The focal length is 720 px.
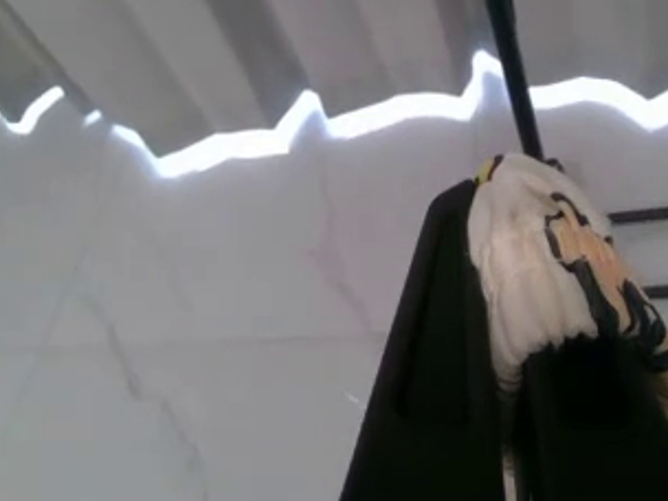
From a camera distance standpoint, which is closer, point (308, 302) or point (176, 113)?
point (308, 302)

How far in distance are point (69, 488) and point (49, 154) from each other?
2.529 feet

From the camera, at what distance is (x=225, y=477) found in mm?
1099

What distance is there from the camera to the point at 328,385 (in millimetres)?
1131

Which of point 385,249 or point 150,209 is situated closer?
point 385,249

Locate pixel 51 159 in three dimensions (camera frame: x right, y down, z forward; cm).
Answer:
(-60.8, -20.1, 163.5)

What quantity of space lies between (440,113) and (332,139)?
0.710ft

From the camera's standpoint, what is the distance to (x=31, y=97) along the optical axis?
170.1cm

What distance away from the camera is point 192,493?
1104 mm

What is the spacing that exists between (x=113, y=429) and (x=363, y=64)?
0.763 meters

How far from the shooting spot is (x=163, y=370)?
4.117ft

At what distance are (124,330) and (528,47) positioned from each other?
87.3 cm

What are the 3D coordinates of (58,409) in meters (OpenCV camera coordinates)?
(-0.460, 0.268, 1.282)

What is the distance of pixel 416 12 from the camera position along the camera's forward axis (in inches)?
47.30

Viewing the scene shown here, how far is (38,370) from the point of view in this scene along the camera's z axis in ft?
4.418

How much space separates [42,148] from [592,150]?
1184mm

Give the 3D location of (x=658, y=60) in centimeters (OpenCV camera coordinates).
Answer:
(54.0, -31.8, 112.7)

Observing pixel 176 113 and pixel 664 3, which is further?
pixel 176 113

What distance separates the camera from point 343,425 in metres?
1.075

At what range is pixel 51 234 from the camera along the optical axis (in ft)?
4.994

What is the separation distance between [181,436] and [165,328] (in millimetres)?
213
